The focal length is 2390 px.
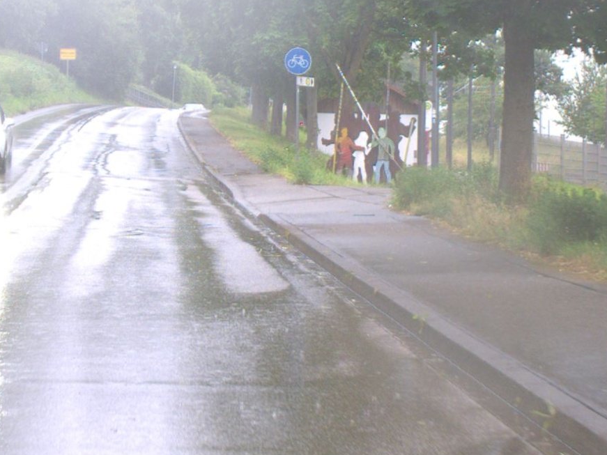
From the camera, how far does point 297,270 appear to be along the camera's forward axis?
24.3 m

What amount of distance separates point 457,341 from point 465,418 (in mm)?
3129

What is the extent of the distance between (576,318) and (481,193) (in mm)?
12613

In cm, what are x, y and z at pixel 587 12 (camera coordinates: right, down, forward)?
(367, -276, 3104)

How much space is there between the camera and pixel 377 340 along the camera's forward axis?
54.9ft

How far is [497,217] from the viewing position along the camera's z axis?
28.0m

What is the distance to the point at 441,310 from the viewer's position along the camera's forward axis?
17820 millimetres

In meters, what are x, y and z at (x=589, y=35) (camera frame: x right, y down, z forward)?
(3.68, -2.45, 30.96)

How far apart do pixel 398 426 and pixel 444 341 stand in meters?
4.66

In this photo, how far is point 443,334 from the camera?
16743mm

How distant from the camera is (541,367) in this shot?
13.7 m

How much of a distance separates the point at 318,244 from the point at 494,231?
204cm

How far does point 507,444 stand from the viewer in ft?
37.4

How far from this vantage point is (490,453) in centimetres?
1143

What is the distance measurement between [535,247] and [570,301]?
6785 mm

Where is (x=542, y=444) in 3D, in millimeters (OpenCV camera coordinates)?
(1124, 1017, 11398)

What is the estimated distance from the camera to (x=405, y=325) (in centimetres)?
1803
